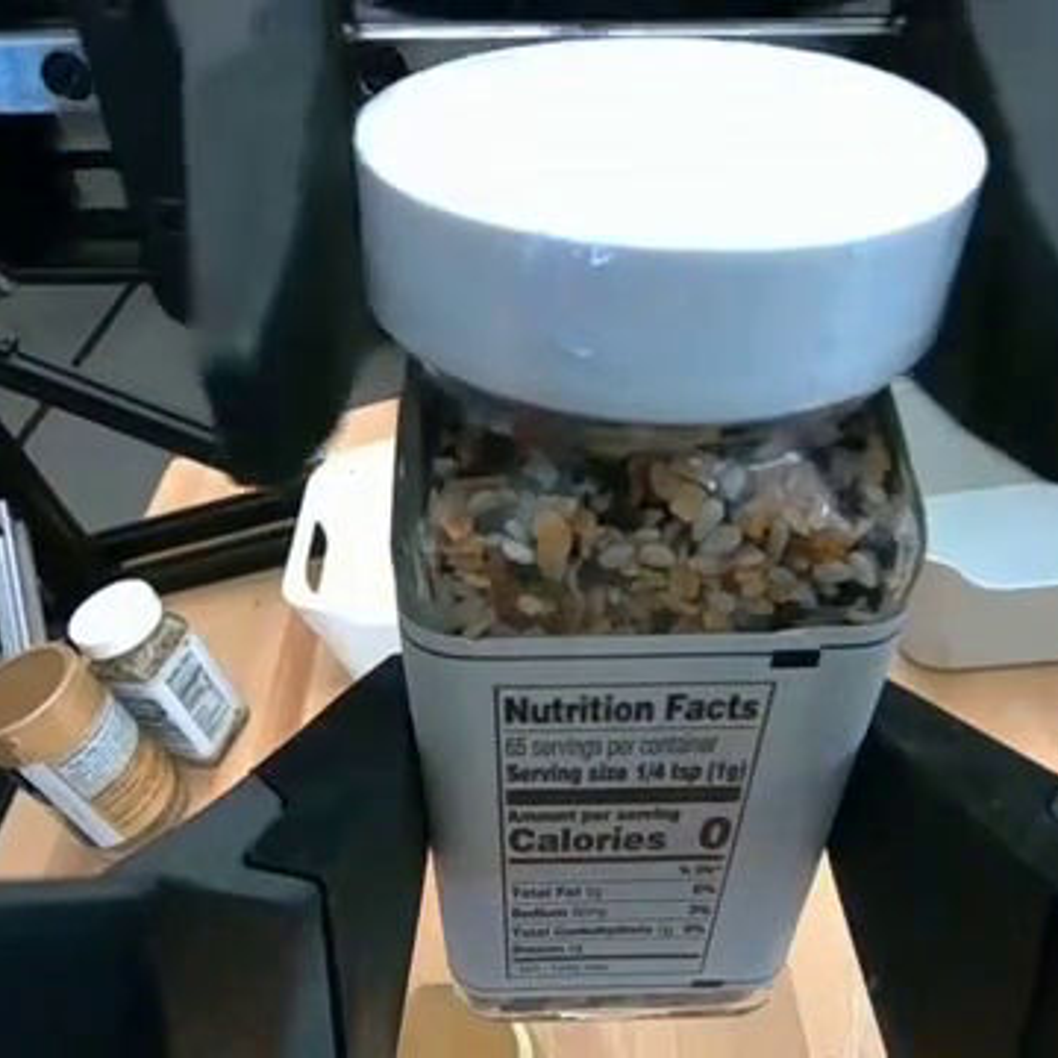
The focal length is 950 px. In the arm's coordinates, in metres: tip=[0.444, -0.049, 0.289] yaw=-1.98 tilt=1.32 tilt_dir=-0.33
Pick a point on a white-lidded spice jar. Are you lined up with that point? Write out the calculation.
White-lidded spice jar: pixel (662, 559)
Spot straight below the gripper: (633, 695)
Offset right in the image ~ 0.010 m
Offset up in the image ~ -0.023 m (measured parallel to the ground, though from here the point appears above the landing spot)
Image right, in the arm's axes = (cos(yaw), sin(yaw)) = (cos(-1.98), sin(-1.98)) = (-0.398, -0.917)
Image up, in the arm's axes = (-sin(yaw), cos(yaw)) = (0.917, -0.398)
Move = offset right * image right + offset up * image up = 0.010 * (-0.398, -0.917) + (-0.023) * (0.917, -0.398) = (-0.025, 0.000) m
Goal = tip + move = (0.444, -0.049) + (-0.025, 0.000) = (0.419, -0.049) m
Distance to move = sqrt((-0.025)**2 + 0.000**2) = 0.025 m
Lined up (within 0.02 m)? 0.025 >= 0.02, so no
